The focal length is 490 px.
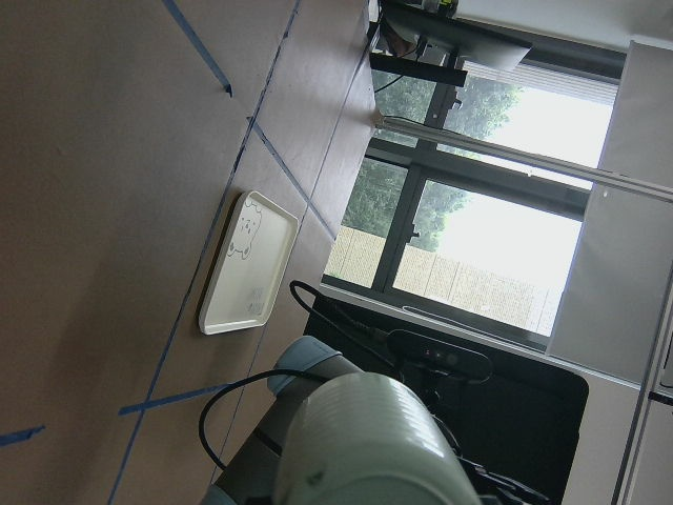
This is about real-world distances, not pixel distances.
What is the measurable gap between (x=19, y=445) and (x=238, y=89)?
437mm

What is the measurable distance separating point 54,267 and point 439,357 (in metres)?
0.34

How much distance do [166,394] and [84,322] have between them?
0.805 ft

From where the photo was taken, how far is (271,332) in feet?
3.58

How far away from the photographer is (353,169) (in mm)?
1389

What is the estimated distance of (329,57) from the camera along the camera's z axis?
2.924ft

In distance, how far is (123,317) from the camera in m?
0.51

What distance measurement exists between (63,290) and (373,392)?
34.4cm

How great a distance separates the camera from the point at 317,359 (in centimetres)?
55.8

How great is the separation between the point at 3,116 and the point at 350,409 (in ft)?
0.98

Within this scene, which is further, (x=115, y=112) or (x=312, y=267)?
(x=312, y=267)

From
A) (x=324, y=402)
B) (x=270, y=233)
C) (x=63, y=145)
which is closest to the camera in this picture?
(x=324, y=402)

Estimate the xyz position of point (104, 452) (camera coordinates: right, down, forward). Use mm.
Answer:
(-263, 224, 553)

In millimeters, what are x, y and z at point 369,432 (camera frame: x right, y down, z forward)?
(10, 53, 145)

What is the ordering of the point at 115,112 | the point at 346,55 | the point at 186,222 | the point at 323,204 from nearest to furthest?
the point at 115,112 < the point at 186,222 < the point at 346,55 < the point at 323,204

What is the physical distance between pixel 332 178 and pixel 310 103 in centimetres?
33.1

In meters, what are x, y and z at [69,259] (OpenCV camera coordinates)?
(-0.223, 0.003, 0.408)

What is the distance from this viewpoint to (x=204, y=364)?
2.502 ft

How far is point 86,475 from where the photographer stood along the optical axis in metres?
0.53

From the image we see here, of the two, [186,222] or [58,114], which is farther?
[186,222]

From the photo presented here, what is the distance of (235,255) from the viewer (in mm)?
746

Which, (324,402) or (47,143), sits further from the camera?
(47,143)

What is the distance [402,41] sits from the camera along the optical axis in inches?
47.48
